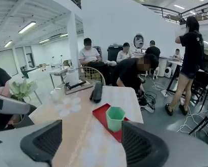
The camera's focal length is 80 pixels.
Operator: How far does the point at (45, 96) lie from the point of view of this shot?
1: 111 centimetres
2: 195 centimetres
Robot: 2: 195 centimetres
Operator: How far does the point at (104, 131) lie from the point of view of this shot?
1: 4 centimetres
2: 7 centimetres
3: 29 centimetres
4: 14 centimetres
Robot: 3: 29 centimetres
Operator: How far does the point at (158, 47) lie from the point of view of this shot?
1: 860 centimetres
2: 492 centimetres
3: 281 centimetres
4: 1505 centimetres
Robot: 3: 281 centimetres
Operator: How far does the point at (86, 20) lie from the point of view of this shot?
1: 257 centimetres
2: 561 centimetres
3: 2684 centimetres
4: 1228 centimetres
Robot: 1: 257 centimetres
